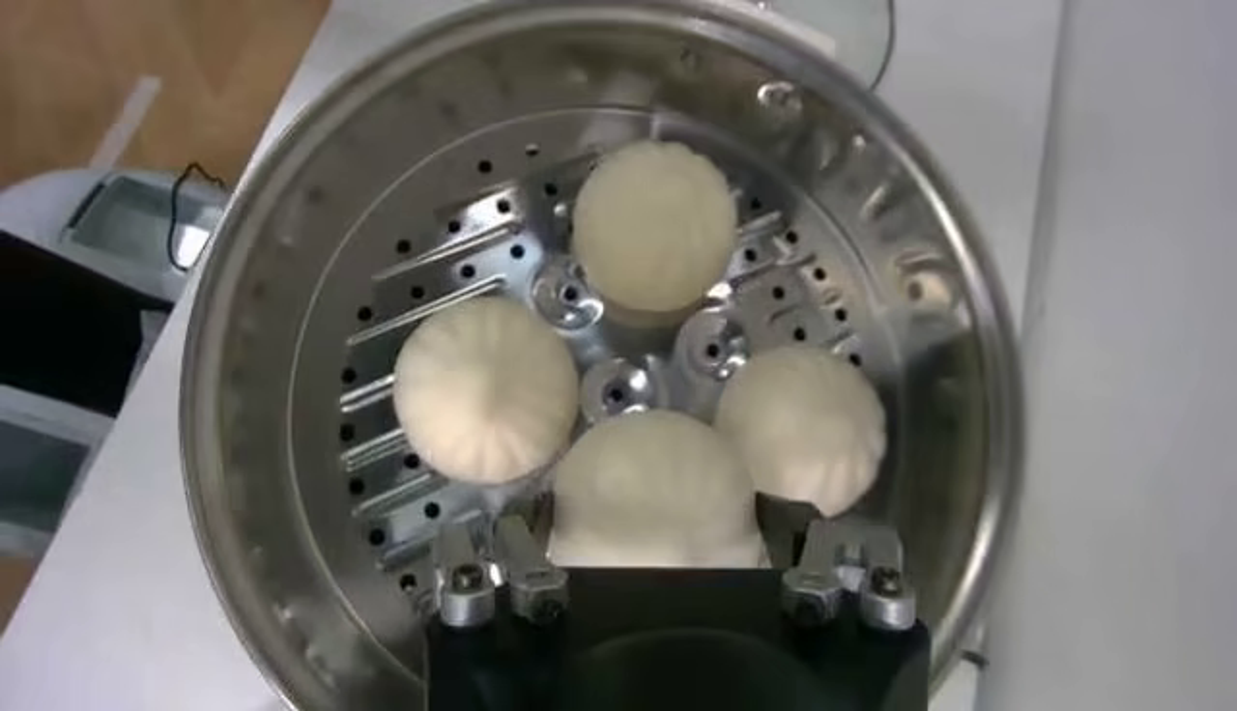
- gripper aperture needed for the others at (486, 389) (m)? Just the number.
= 0.072
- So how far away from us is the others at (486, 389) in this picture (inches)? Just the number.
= 9.5
